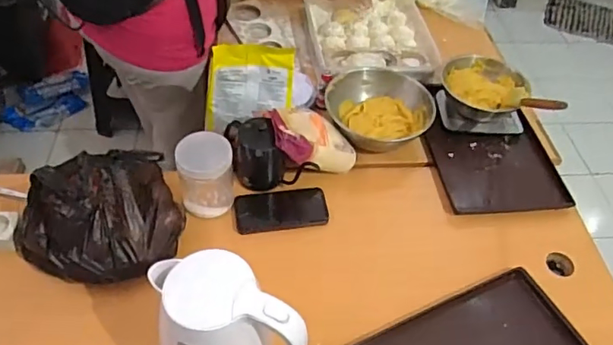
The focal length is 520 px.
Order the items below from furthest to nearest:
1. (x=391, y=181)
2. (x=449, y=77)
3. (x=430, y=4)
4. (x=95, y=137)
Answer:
(x=95, y=137), (x=430, y=4), (x=449, y=77), (x=391, y=181)

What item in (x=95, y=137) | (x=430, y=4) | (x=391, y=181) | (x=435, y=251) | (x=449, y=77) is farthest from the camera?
(x=95, y=137)

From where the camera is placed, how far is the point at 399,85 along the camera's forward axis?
105.8 cm

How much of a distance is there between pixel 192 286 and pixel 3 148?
157.6cm

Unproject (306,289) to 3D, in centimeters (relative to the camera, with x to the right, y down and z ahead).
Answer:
(0.0, 18.6, 83.9)

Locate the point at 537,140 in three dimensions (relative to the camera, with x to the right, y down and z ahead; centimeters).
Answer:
(49.2, -6.9, 109.4)

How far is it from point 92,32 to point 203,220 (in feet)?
1.676

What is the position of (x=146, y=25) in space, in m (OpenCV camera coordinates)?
(-0.344, -0.316, 1.130)

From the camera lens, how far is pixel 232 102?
3.229ft

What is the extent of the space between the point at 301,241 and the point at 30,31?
5.431 ft

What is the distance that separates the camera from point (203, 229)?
2.948 ft

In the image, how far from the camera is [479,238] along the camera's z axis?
92.8 cm

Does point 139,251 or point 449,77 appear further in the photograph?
point 449,77

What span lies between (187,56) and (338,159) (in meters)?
0.474

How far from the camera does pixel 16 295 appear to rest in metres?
0.814

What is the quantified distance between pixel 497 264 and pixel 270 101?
1.634 feet

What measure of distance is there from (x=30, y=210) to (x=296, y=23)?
2.607 feet

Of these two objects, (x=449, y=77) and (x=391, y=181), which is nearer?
(x=391, y=181)

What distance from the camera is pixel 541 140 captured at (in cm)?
110.3

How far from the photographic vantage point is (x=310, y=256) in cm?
88.2

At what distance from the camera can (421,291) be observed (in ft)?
2.732

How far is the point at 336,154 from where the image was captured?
3.140 ft

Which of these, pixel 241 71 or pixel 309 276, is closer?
pixel 309 276
